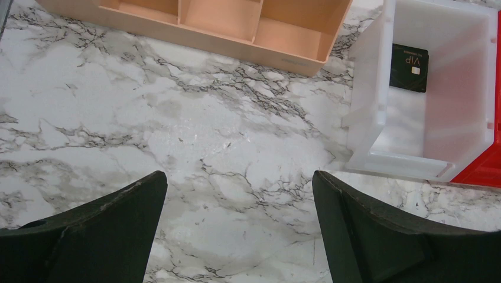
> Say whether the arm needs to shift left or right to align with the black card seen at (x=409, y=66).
That's right.
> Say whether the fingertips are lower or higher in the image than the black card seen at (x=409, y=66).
In the image, the fingertips appear lower than the black card seen at (x=409, y=66).
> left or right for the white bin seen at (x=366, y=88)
Right!
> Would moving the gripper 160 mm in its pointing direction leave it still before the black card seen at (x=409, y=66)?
Yes.
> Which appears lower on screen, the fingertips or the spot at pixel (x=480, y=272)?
In the image, the spot at pixel (x=480, y=272) appears lower than the fingertips.
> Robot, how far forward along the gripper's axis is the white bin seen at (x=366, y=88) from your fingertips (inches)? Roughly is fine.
Roughly 5 in ahead of the tips.
